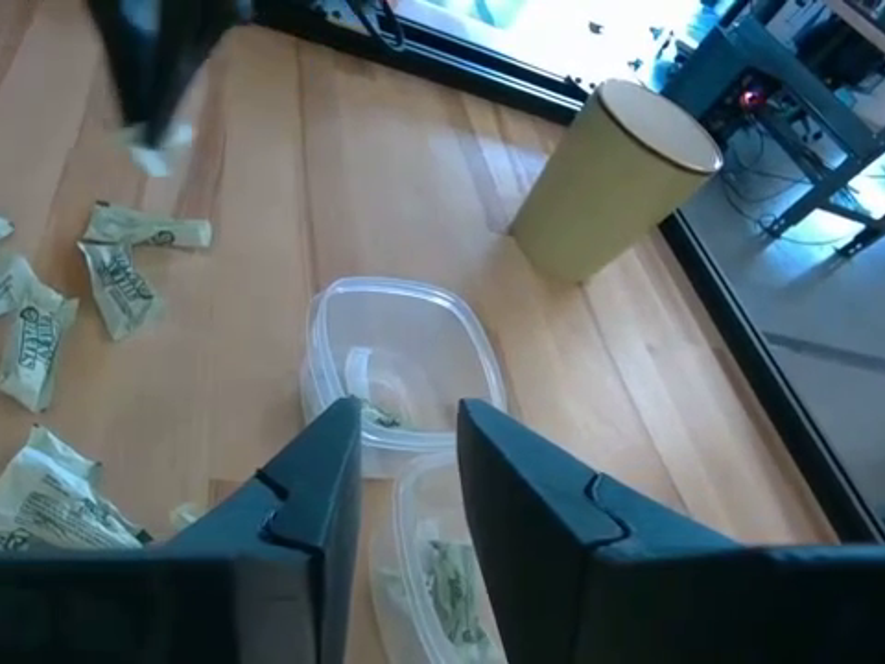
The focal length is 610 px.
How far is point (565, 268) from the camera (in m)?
0.437
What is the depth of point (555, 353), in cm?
39.0
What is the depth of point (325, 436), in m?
0.087
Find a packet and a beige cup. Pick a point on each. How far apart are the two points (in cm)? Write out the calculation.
Packet: at (129, 303), depth ≈ 28.0 cm
Beige cup: at (637, 155), depth ≈ 36.3 cm
Gap in the image plane ≈ 28.9 cm
Depth gap = 36.3 − 28.0 = 8.3 cm
Total distance = √(gap in the image plane² + depth gap²) = √(28.9² + 8.3²) = 30.1 cm
